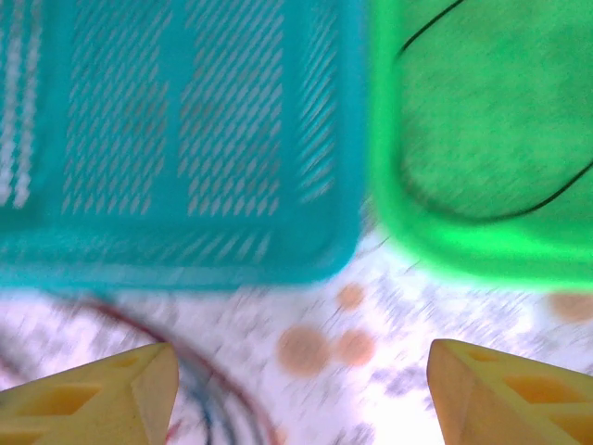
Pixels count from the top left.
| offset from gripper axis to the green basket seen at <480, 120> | right 14.6 cm, up 2.4 cm |
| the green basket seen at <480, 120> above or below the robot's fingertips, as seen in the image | above |
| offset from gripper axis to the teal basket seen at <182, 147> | left 9.2 cm, up 0.5 cm |
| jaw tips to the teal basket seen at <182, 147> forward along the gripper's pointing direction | 21.3 cm |
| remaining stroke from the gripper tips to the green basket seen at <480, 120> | 22.6 cm |
